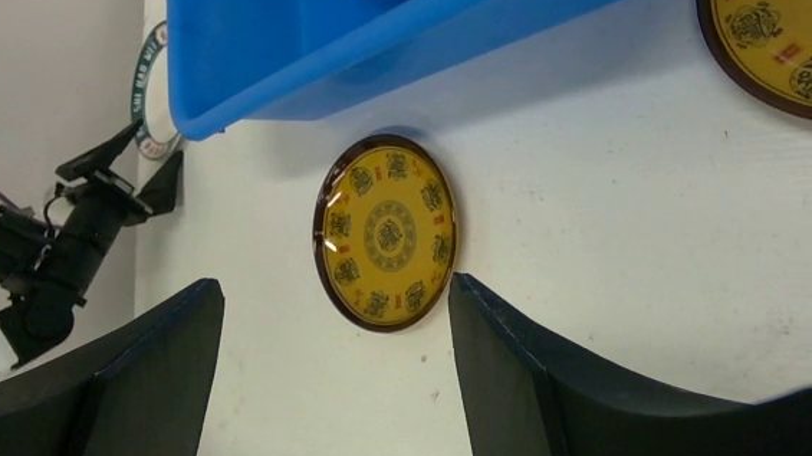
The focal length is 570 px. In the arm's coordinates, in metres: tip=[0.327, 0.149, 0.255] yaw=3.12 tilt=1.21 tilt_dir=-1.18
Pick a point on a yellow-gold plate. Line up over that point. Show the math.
Yellow-gold plate: at (385, 216)
Where the gripper would land: (659, 291)
Gap right in the image: about -0.193 m
Gap up in the image: about 0.064 m
Image right, in the arm's axes = (cos(yaw), sin(yaw)) = (cos(3.12), sin(3.12)) = (-1.000, 0.022)
Image up, in the arm's axes = (-sin(yaw), cos(yaw)) = (-0.022, -1.000)
Move = gap right * image right + gap up * image up = -0.193 * (-1.000, 0.022) + 0.064 * (-0.022, -1.000) = (0.192, -0.068) m
Target = tip + move = (0.327, 0.149) + (0.192, -0.068) = (0.519, 0.081) m
Distance to move = sqrt(0.192^2 + (-0.068)^2) = 0.204 m
Already lined up (within 0.02 m)? 0.204 >= 0.02, so no
